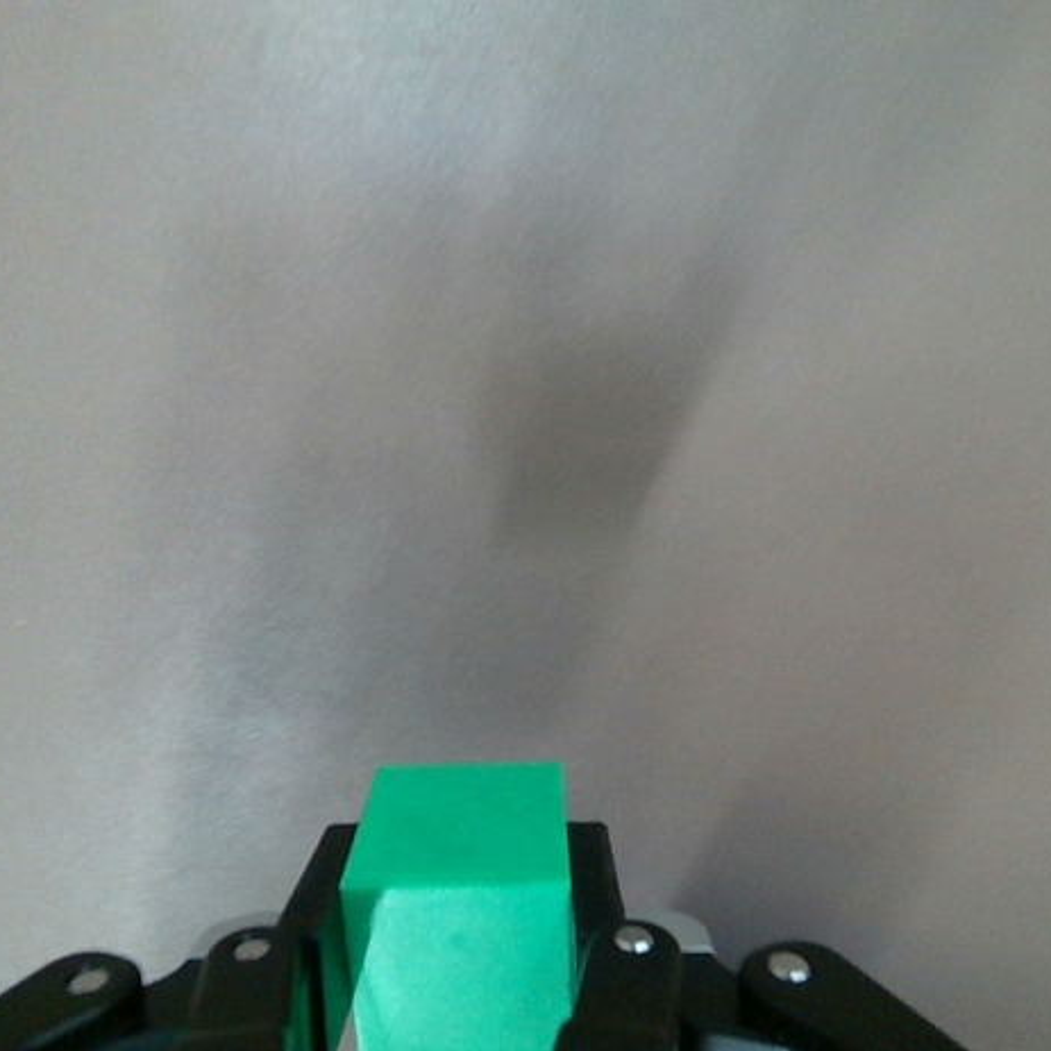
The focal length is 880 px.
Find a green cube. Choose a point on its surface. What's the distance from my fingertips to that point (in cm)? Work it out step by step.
Where the fingertips would meet: pixel (465, 868), depth ~ 16.4 cm
Green cube: pixel (461, 954), depth ~ 13.1 cm
Ahead = object depth - fingertip depth = 13.1 - 16.4 = -3.3 cm
Right of the fingertips ~ 0.2 cm
Down from the fingertips ~ 0.1 cm
Total distance = sqrt(ahead**2 + right**2 + down**2) = sqrt((-3.3)**2 + 0.2**2 + 0.1**2) = 3.3 cm
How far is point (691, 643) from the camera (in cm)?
25.5
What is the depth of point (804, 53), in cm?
20.2
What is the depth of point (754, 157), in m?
0.21
